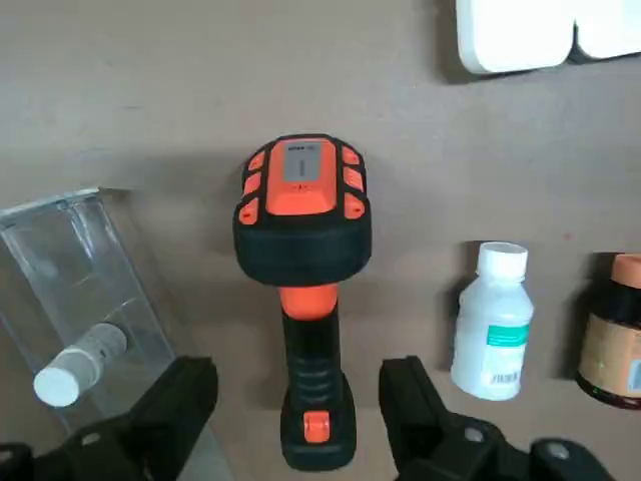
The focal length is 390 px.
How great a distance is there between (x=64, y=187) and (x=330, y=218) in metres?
0.200

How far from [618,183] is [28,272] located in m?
0.414

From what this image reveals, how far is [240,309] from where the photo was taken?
0.282 meters

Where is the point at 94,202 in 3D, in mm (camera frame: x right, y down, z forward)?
(-155, -28, 261)

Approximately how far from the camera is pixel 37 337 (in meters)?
0.288

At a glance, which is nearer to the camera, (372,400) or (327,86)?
(327,86)

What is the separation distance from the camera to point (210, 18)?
0.231 meters

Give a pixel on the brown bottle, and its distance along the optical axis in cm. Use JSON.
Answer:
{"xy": [612, 347], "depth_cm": 25.4}

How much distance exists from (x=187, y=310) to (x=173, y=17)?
19.2 centimetres

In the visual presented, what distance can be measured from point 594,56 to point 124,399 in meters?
0.401

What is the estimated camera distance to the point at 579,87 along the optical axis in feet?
0.796

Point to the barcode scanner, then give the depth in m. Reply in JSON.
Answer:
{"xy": [304, 250], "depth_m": 0.166}

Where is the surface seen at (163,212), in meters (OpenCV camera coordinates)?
(-0.109, -0.022, 0.263)

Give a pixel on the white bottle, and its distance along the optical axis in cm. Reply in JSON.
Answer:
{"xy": [492, 322], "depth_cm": 24.3}

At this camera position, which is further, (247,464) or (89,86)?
(247,464)

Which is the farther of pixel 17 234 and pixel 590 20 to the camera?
pixel 17 234

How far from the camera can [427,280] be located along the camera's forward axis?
27.6 centimetres

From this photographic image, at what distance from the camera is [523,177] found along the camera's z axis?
0.258 meters

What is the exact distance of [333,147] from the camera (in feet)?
0.709

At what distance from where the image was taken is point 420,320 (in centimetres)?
28.5
